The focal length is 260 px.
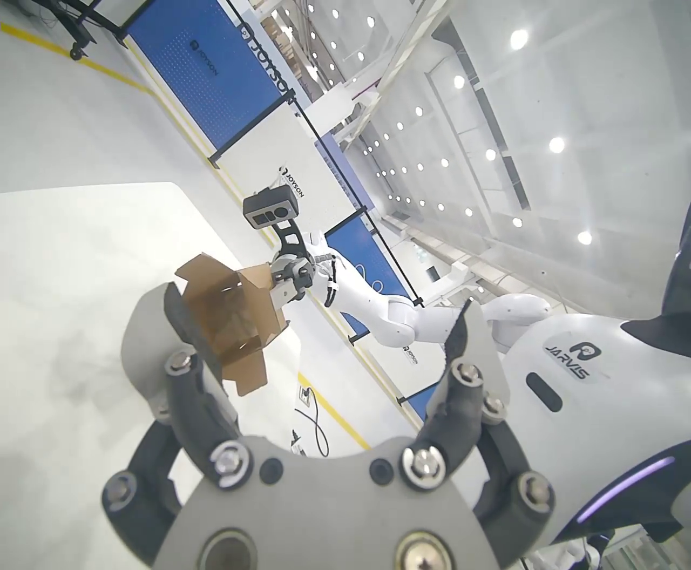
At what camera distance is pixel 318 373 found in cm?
232.2

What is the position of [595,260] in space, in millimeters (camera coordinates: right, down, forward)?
(4043, -439, 3692)

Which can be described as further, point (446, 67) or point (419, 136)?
point (419, 136)

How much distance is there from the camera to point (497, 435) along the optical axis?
7.2 centimetres

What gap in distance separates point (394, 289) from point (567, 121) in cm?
307.3

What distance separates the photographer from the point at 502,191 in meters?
4.656

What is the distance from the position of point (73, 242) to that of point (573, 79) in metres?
4.632

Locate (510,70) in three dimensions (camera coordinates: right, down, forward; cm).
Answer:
(247.6, -301.3, 328.0)

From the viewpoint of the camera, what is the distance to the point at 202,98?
8.720ft

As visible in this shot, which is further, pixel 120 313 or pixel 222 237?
pixel 222 237

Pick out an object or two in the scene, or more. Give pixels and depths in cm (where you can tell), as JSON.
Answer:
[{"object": "table", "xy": [70, 269], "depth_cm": 31.1}, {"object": "carton", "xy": [238, 303]}]

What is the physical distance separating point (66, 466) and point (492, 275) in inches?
261.76

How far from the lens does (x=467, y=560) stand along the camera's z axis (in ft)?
0.142

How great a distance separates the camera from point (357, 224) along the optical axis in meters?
3.176

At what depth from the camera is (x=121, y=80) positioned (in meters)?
2.010

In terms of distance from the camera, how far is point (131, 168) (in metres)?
1.561

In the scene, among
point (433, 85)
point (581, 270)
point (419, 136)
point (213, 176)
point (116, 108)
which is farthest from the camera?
point (419, 136)

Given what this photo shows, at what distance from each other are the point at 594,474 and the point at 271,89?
3.427 meters
